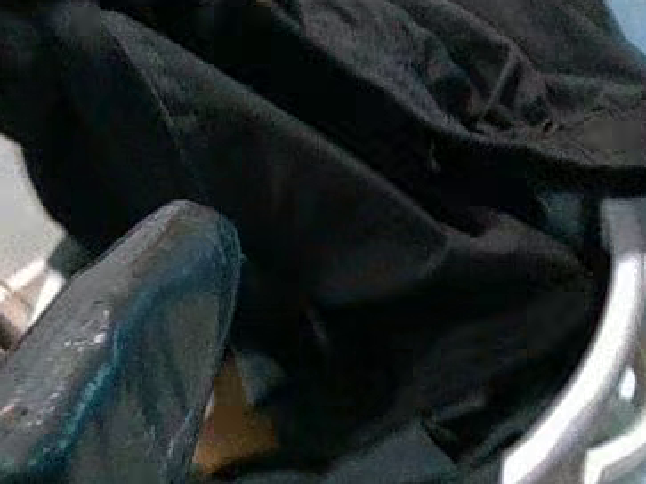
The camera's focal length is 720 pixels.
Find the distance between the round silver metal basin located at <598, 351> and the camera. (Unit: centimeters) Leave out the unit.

29.3

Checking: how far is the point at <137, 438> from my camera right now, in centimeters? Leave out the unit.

7.3

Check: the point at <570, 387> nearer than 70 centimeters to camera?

yes

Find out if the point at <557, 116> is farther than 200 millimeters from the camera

yes

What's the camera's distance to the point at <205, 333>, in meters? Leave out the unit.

0.093

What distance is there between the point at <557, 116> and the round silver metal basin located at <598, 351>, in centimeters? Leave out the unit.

11.6

